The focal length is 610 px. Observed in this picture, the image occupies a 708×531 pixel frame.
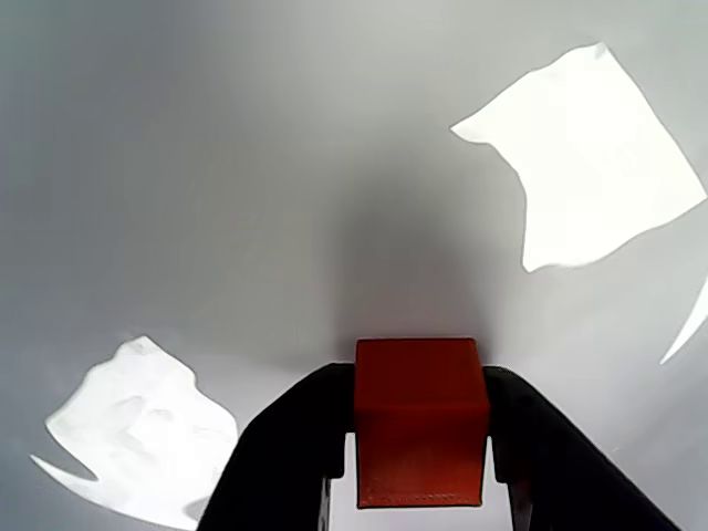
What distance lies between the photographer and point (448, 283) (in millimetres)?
114

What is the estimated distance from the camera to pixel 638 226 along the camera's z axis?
115 millimetres

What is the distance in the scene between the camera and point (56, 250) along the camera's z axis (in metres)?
0.10

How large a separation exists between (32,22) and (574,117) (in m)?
0.11

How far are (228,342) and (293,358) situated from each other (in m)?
0.01

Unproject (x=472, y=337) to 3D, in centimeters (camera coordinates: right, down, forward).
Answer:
(1.5, 1.5, 11.9)

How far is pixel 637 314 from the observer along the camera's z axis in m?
0.12

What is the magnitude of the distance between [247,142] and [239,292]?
2.8 cm

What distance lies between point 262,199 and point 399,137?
0.087 ft

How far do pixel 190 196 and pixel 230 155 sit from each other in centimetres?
1.1

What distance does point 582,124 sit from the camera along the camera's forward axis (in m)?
0.11

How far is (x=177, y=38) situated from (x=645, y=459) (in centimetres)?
14.3

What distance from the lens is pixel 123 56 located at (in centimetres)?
9.4

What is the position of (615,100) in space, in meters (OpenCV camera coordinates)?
(0.042, -0.031, 0.106)

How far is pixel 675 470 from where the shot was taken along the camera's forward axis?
139 mm

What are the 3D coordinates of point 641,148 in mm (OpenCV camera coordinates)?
(48, -22, 109)

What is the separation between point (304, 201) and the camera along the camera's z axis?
10.7cm

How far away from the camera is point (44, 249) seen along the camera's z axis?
0.340ft
